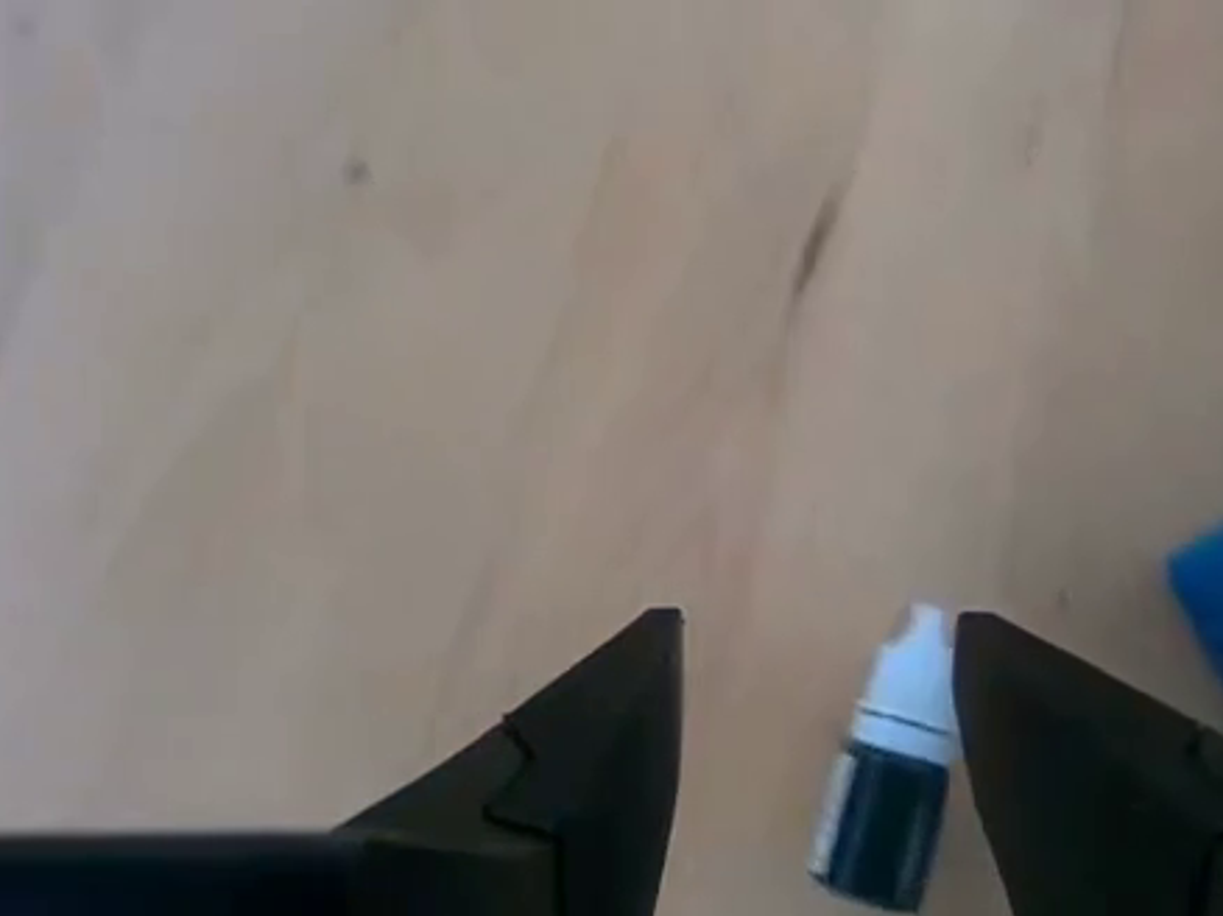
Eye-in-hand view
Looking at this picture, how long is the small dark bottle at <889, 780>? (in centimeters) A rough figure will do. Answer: 5 centimeters
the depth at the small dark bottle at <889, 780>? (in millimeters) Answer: 152 millimeters
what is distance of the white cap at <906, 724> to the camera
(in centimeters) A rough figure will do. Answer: 15 centimeters
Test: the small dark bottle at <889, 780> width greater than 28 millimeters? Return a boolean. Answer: false
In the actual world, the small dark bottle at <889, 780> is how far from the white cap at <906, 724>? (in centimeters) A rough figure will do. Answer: 1 centimeter
